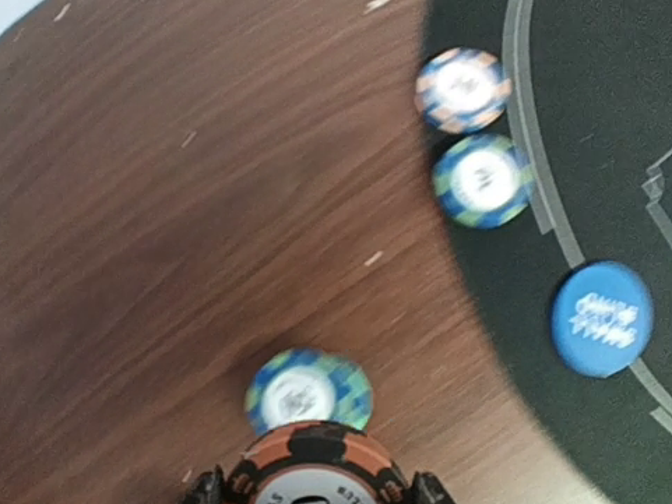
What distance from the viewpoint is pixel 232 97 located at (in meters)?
0.227

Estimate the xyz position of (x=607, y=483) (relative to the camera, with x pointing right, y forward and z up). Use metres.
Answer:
(0.123, 0.171, -0.104)

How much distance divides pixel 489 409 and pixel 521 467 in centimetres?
3.1

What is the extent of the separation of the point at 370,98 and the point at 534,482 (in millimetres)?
193

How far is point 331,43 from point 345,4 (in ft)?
0.093

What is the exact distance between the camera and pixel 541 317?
0.622ft

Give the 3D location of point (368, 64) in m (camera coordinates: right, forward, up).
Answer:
(0.017, 0.224, 0.094)

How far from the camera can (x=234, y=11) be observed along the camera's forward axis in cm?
24.0

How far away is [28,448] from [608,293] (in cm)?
29.8

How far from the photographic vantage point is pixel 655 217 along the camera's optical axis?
19.3 cm

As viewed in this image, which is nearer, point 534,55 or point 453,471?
point 453,471

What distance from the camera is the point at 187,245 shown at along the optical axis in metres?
0.213

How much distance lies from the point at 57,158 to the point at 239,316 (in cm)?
14.4

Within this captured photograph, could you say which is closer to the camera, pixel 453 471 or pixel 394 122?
pixel 453 471

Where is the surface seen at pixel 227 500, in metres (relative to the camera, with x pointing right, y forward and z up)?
(-0.021, 0.083, -0.050)

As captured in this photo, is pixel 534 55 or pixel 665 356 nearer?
pixel 665 356

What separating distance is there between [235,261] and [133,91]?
0.119m

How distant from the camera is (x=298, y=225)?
21.0 cm

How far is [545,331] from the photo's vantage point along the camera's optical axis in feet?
0.617

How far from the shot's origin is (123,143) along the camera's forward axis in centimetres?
22.9

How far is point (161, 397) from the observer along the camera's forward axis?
0.200 meters
